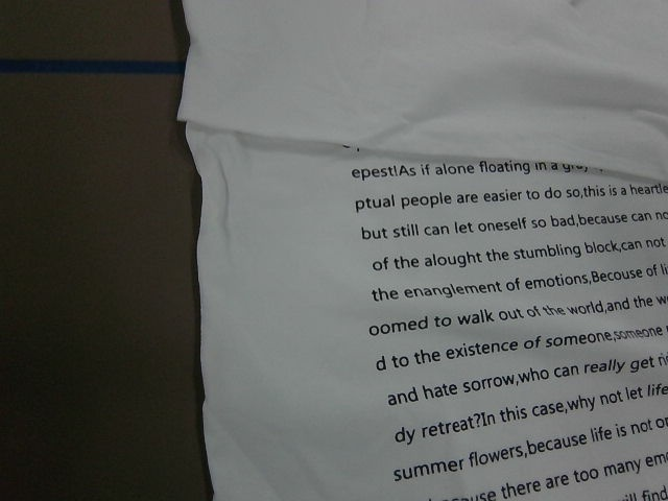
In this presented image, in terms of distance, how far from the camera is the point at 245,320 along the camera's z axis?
297 millimetres

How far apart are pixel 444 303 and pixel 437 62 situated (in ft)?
0.602

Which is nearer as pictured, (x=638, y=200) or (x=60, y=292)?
(x=60, y=292)

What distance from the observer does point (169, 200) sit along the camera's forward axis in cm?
30.8

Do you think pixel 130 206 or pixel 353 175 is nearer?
pixel 130 206

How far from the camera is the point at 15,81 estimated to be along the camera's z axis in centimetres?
30.6

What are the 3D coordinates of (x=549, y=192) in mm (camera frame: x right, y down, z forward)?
(163, -46, 369)

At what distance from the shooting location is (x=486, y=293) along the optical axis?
1.101 feet

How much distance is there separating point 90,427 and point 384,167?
24.4cm

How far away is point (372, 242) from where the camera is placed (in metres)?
0.329

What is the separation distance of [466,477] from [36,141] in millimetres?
338

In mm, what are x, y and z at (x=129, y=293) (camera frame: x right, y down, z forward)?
(-122, 24, 288)

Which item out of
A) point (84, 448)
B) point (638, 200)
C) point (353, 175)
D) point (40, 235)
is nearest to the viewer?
point (84, 448)

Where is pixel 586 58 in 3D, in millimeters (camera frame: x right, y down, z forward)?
(210, -162, 403)

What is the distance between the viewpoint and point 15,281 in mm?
277

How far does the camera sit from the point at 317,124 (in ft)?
1.117

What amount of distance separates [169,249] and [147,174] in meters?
0.052

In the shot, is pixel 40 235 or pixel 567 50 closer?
pixel 40 235

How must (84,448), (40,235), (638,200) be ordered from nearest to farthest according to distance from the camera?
1. (84,448)
2. (40,235)
3. (638,200)

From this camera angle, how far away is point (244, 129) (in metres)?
0.328

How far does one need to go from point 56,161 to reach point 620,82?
1.434 feet

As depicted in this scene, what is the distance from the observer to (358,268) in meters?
0.321

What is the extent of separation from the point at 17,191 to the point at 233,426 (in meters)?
0.190
